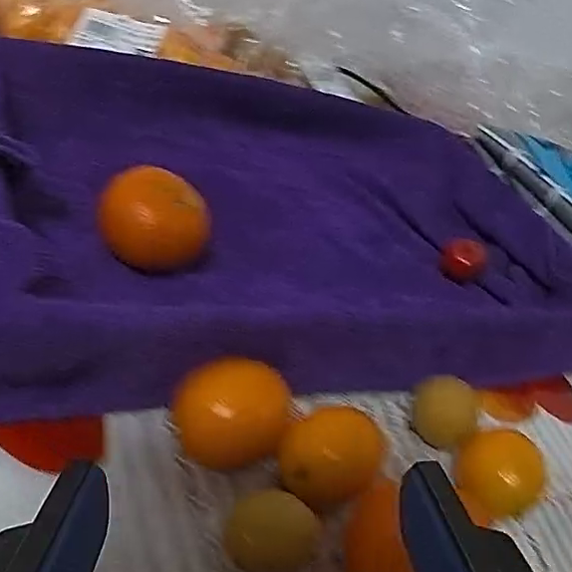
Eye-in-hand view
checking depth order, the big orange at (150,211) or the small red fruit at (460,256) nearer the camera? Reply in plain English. Weighing the big orange at (150,211) against the small red fruit at (460,256) for camera distance, the nearer is the big orange.
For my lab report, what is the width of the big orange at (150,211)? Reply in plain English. The true width of the big orange at (150,211) is 0.041 metres.
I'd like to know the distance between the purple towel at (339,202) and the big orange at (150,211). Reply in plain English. A string stretched from the purple towel at (339,202) to the big orange at (150,211) would measure 0.151 metres.
